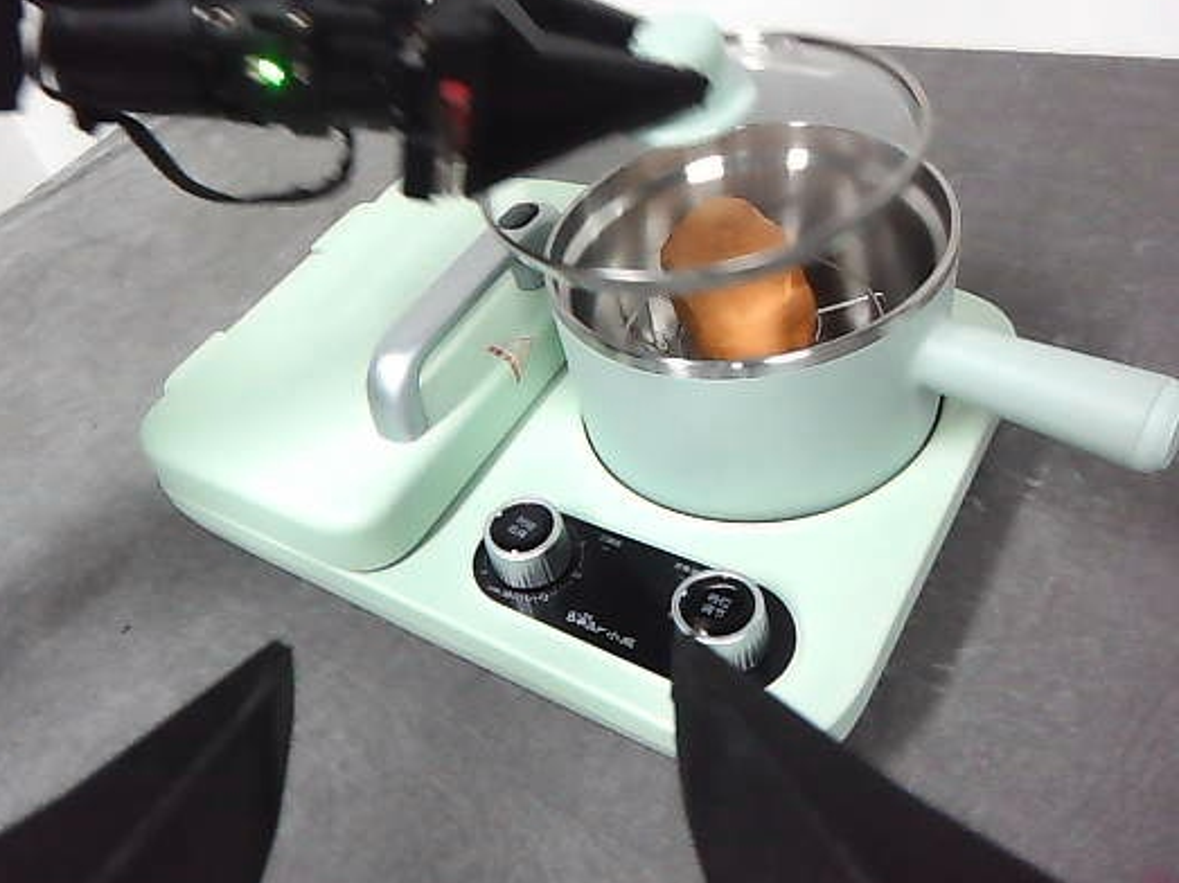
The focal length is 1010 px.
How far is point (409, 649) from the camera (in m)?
0.467
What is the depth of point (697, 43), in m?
0.334
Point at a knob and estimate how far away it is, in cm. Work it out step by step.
Location: (530, 546)
Edges: (528, 501), (528, 589)
Size in pixels = 589 − 501 = 88 px
Real size ≈ 3.5 cm
Depth = focal length × real size ÷ size in pixels = 1010 × 3.5 ÷ 88 = 40.2 cm
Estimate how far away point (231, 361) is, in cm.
51.4
